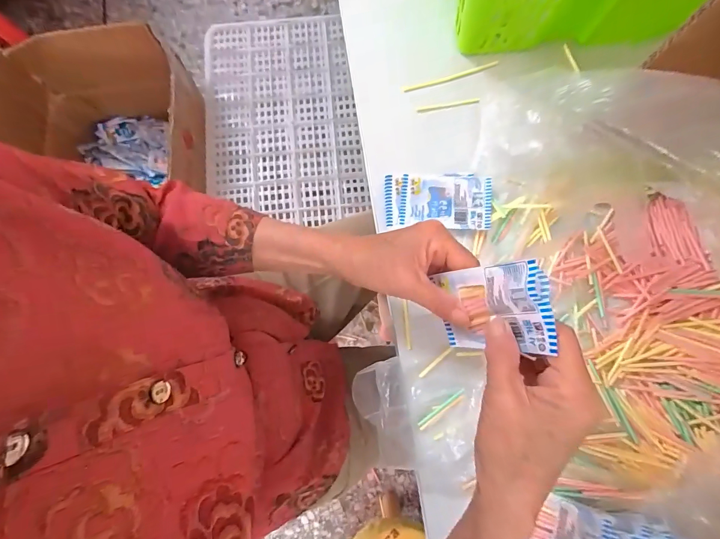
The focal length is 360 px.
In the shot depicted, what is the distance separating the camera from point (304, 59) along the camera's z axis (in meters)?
0.862

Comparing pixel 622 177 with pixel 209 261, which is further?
pixel 622 177

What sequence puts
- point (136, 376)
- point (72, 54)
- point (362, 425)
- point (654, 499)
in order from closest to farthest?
1. point (136, 376)
2. point (654, 499)
3. point (362, 425)
4. point (72, 54)

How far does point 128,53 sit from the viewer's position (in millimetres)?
779

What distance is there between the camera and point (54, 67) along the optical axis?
2.667ft

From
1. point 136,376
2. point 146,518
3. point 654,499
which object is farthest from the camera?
point 654,499

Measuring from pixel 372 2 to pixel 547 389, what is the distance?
48.23 inches

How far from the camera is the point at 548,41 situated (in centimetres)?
47.3

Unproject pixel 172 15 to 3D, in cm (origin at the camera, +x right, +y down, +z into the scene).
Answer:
(-63.0, -85.4, 119.9)

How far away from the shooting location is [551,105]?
12.32 inches

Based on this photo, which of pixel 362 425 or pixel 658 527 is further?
pixel 362 425

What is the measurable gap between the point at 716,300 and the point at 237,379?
49.2 cm

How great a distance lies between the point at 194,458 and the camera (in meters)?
0.242

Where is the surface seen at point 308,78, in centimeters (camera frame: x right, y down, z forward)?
(-12.3, -45.6, 85.5)

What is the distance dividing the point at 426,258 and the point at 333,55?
0.782m

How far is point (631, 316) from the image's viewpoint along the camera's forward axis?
1.300ft

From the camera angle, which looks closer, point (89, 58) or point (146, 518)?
point (146, 518)

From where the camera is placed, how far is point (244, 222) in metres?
0.324

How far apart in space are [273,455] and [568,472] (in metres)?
0.309

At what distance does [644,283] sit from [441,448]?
287 mm

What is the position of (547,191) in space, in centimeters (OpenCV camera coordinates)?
(22.0, -9.1, 42.0)

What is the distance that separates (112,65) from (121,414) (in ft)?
3.018

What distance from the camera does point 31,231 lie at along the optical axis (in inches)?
8.17
